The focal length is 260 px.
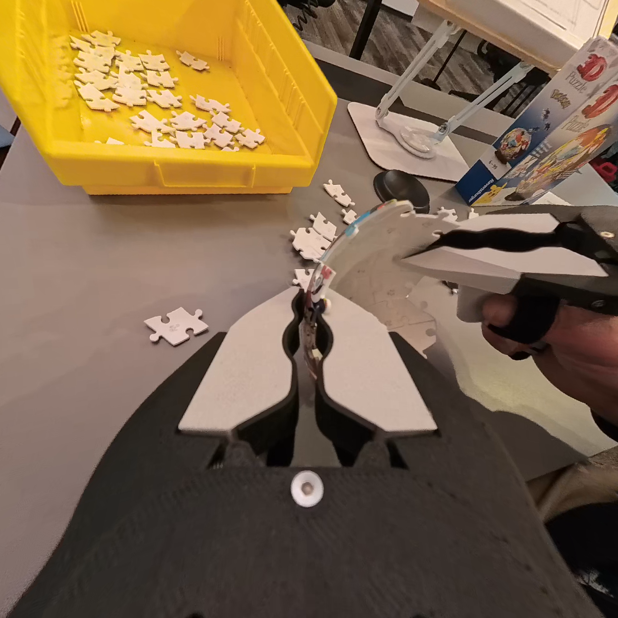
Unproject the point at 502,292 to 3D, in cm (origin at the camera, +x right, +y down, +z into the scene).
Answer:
(11.4, -1.0, 15.2)

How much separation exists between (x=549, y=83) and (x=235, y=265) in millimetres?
432

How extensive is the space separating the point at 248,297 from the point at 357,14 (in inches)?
174.51

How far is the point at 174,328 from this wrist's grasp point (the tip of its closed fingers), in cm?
11.3

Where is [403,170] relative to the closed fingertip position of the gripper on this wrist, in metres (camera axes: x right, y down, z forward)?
(0.146, -0.203, 0.256)

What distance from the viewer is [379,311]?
19.0cm

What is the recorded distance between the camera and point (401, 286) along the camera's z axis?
0.185m

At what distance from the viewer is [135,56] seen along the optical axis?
12.37 inches

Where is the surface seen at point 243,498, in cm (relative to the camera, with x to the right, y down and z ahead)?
(-1.2, 3.5, 4.8)

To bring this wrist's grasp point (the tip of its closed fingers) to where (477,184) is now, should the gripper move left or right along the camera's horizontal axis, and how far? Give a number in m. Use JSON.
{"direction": "right", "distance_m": 0.262}

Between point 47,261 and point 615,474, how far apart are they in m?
0.526

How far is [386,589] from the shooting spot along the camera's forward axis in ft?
0.125

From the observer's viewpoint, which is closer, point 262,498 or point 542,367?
point 262,498

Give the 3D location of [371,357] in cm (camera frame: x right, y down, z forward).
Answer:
(2.0, 1.6, 8.4)

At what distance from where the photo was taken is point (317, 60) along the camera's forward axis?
1.596ft

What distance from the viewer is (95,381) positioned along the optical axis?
0.538 ft

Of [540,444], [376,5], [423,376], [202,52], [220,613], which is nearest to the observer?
[220,613]

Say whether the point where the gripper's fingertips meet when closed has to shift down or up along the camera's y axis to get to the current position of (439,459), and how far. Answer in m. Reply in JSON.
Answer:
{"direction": "down", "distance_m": 0.043}

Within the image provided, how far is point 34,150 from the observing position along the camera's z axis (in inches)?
8.70

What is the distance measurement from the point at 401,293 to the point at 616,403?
164 millimetres

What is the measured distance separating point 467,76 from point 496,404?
4698 mm

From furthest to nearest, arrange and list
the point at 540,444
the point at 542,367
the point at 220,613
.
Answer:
the point at 540,444 > the point at 542,367 > the point at 220,613

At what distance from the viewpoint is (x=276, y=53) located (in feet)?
0.898

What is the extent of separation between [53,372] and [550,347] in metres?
0.343

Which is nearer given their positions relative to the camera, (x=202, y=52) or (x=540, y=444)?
(x=540, y=444)

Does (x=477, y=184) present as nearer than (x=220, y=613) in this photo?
No

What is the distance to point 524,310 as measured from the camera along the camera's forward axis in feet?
0.527
